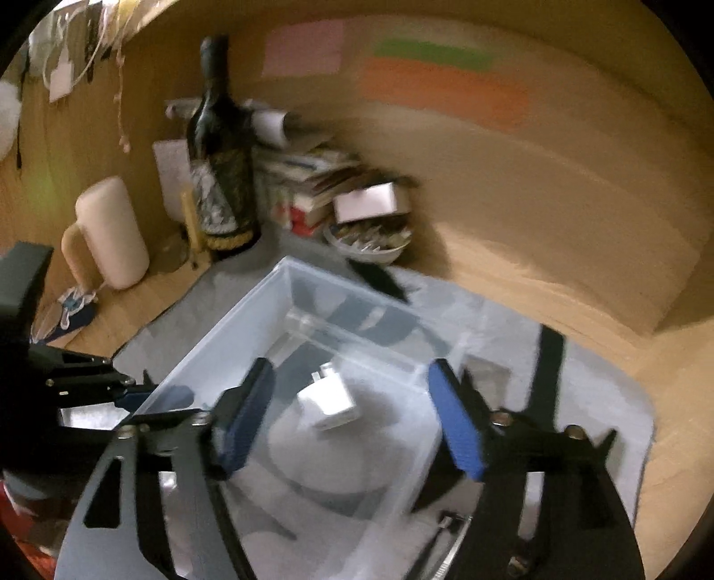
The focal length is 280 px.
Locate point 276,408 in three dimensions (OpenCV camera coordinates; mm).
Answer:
(-59, 92, 205)

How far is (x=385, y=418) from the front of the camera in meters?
0.21

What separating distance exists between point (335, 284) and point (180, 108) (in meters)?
0.33

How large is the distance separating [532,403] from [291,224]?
0.34m

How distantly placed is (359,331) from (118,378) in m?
0.20

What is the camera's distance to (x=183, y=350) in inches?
9.27

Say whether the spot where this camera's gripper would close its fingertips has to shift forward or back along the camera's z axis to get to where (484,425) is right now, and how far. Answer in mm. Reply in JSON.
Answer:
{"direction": "back", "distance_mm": 61}

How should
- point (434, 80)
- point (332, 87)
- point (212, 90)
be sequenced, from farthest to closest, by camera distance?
point (332, 87) → point (434, 80) → point (212, 90)

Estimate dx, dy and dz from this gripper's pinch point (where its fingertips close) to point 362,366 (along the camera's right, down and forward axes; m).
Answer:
(0.011, 0.026, 0.112)

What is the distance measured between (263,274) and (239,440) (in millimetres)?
258

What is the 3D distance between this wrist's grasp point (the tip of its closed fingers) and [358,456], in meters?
0.10

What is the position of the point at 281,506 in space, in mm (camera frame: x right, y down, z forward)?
(-47, 149, 149)

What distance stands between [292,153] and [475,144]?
0.22 meters

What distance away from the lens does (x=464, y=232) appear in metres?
0.33

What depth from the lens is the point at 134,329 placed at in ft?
0.83

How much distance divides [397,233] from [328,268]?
9.3 cm

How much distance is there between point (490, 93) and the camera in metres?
0.21

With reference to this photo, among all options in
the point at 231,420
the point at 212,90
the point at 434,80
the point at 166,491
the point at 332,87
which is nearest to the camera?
the point at 231,420

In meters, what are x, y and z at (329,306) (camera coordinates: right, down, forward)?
(-0.016, 0.009, 0.235)

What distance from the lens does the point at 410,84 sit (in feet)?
0.82

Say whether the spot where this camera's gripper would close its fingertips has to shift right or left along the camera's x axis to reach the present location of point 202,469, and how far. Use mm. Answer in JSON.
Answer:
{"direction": "left", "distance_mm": 39}

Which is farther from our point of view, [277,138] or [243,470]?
[277,138]

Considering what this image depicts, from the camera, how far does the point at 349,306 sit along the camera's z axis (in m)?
0.22

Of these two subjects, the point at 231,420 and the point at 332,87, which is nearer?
the point at 231,420

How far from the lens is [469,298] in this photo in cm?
31.1

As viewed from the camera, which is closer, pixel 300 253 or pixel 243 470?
pixel 243 470

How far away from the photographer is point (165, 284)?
315 millimetres
